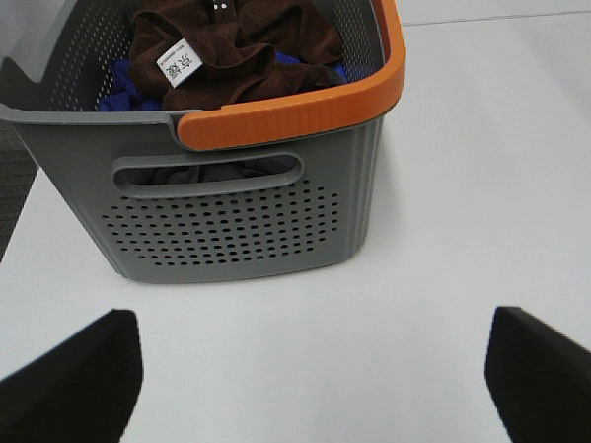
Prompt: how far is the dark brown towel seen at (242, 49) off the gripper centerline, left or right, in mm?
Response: 59 millimetres to the left

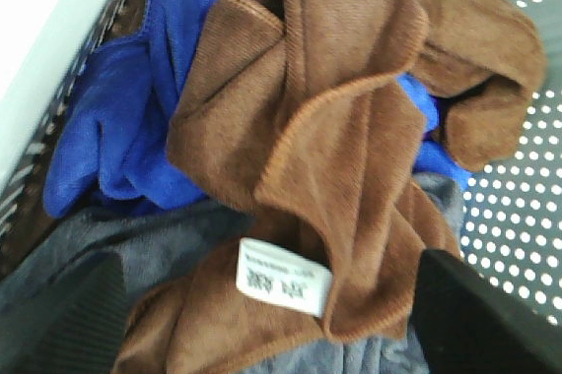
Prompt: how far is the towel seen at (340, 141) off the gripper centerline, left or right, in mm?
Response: 31 millimetres to the right

